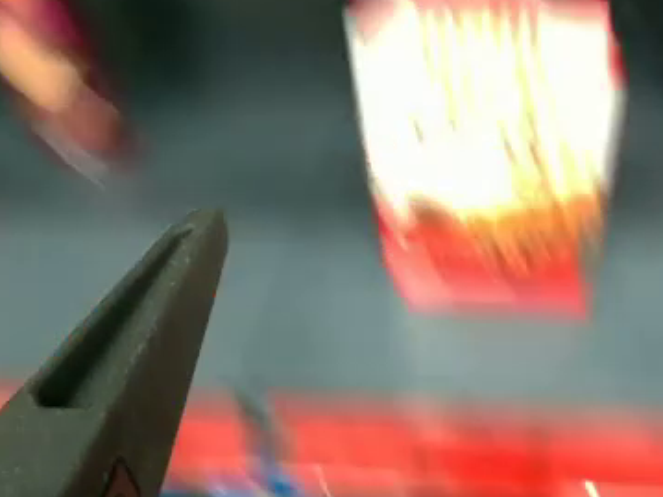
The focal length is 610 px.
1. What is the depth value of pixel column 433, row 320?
29.5 centimetres
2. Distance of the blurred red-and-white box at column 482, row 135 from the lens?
23.5 centimetres
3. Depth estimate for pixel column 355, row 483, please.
28.2 centimetres
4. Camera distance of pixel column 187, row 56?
50.5 centimetres
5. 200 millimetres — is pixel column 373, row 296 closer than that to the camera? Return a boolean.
False
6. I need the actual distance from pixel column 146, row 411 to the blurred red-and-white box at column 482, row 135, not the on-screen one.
18.2 centimetres
